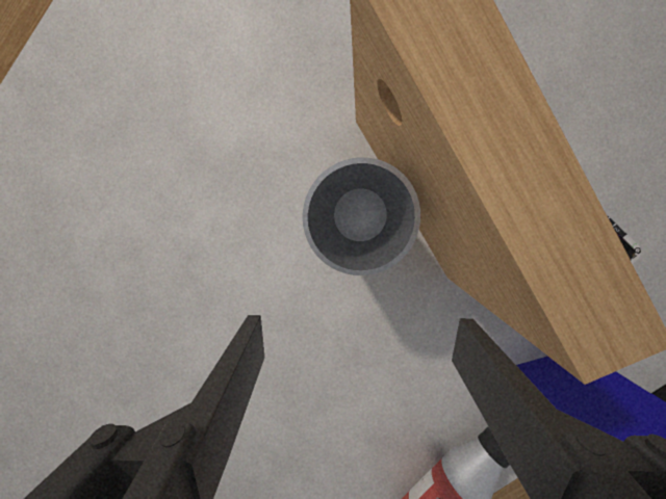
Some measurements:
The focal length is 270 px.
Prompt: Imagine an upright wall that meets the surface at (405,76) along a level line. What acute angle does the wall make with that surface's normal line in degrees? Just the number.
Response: 89

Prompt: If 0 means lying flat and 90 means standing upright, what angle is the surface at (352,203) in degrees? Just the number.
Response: 0

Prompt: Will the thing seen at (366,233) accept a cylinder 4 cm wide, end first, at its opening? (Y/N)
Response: Y

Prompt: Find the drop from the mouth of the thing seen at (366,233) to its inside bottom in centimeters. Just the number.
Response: 10

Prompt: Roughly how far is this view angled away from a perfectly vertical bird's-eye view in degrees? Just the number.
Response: 10

